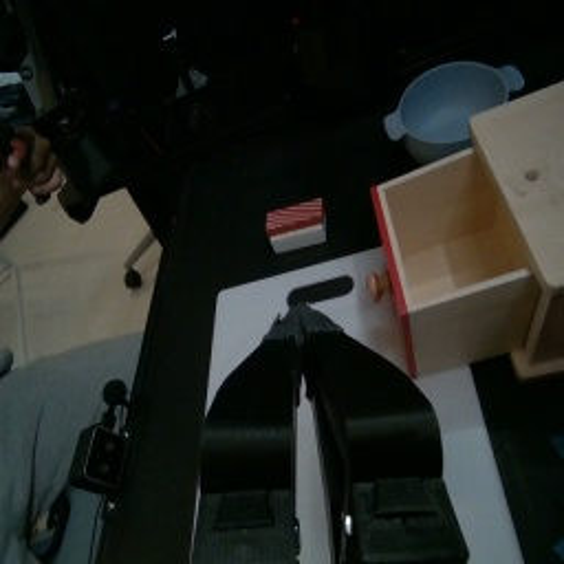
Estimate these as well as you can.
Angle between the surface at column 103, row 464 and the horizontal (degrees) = 46°
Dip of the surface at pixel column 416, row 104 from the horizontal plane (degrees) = 62°
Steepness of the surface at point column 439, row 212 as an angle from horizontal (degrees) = 88°
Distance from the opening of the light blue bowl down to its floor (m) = 0.04 metres
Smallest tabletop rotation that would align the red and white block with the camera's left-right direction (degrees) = 1°
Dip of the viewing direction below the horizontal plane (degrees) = 49°
